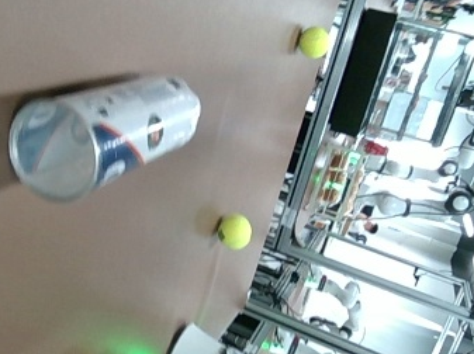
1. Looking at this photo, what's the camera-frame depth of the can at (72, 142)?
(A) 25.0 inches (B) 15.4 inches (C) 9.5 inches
B
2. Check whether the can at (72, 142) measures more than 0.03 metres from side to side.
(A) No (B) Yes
B
